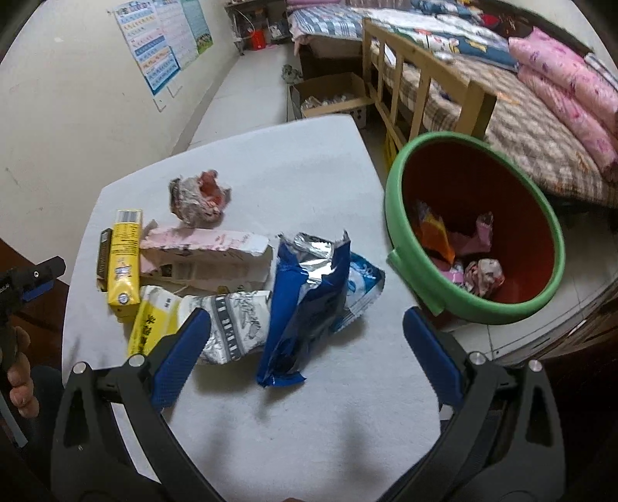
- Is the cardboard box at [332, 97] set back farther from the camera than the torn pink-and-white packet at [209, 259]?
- yes
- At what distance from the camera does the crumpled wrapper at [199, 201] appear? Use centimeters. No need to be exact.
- 23 cm
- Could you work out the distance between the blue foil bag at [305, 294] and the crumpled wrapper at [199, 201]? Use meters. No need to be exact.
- 0.16 m
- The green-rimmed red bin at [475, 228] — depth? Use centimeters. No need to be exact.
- 33 cm
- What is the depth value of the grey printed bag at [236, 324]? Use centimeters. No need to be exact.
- 16 cm
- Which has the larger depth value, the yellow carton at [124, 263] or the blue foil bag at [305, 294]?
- the yellow carton
